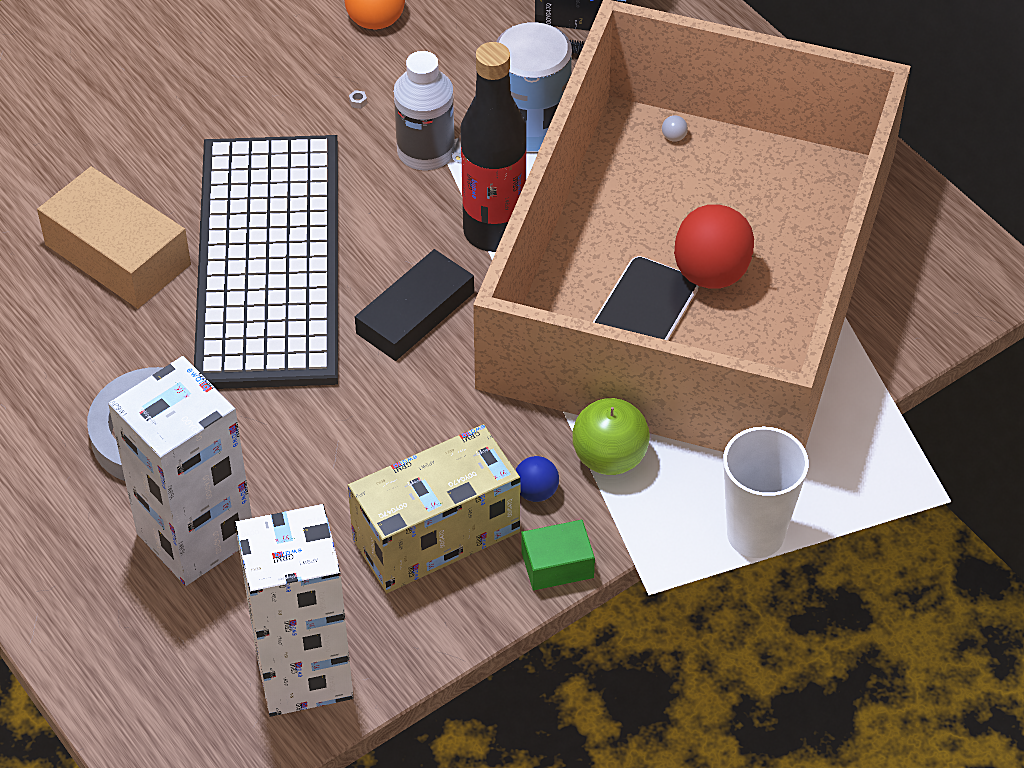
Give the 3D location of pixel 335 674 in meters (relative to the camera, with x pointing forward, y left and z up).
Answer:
(1.962, 0.143, -0.235)

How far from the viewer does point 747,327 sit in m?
2.235

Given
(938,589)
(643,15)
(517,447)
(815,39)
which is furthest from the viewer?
(938,589)

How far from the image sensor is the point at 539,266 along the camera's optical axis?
228.0cm

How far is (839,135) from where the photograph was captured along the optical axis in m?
2.358

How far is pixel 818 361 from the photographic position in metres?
2.062

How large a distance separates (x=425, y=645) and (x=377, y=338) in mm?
321

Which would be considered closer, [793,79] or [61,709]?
[61,709]

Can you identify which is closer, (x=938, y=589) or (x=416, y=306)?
(x=416, y=306)

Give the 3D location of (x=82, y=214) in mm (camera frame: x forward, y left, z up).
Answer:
(2255, 399, 158)

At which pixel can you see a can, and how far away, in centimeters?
(537, 74), 228.7 centimeters

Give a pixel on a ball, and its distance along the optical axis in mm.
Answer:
(537, 478), 2091 mm

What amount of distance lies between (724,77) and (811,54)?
0.098 metres

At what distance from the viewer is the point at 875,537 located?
2974 mm

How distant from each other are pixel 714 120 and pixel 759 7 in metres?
0.452

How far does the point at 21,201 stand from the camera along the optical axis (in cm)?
233.6

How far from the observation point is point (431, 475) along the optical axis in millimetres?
2036

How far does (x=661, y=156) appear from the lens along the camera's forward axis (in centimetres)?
236.6

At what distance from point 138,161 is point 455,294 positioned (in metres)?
0.364
